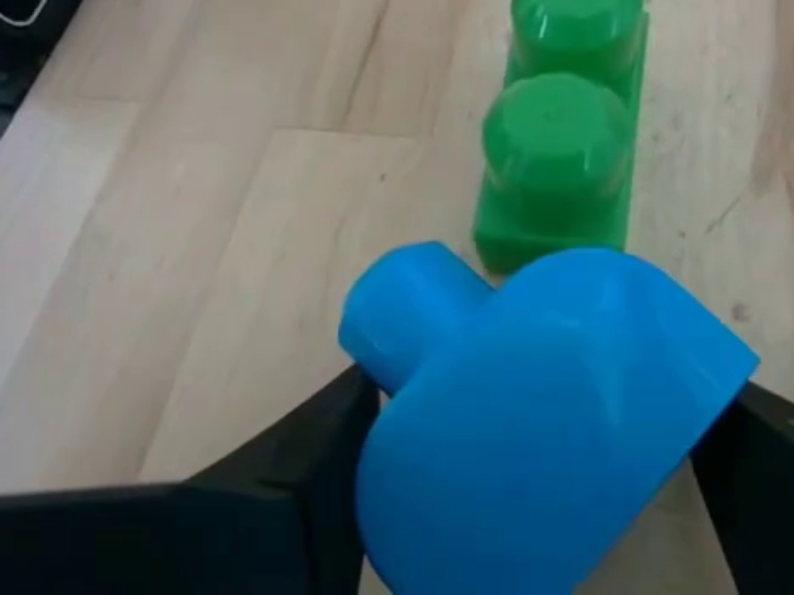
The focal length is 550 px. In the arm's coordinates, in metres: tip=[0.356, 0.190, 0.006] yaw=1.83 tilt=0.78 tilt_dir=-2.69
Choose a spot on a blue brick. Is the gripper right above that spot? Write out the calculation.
Blue brick: at (538, 415)
Where the gripper would land: (532, 386)
Gap right in the image ≈ 0.005 m
Gap up in the image ≈ -0.014 m
Image right, in the arm's axes = (cos(yaw), sin(yaw)) = (cos(1.83), sin(1.83)) = (-0.256, 0.967)
Image up, in the arm's axes = (-sin(yaw), cos(yaw)) = (-0.967, -0.256)
Move = gap right * image right + gap up * image up = 0.005 * (-0.256, 0.967) + (-0.014) * (-0.967, -0.256) = (0.012, 0.008) m
Goal = tip + move = (0.356, 0.190) + (0.012, 0.008) = (0.368, 0.198) m
Distance to move = sqrt(0.012^2 + 0.008^2) = 0.014 m
Lined up (within 0.02 m)? 0.014 < 0.02, so yes
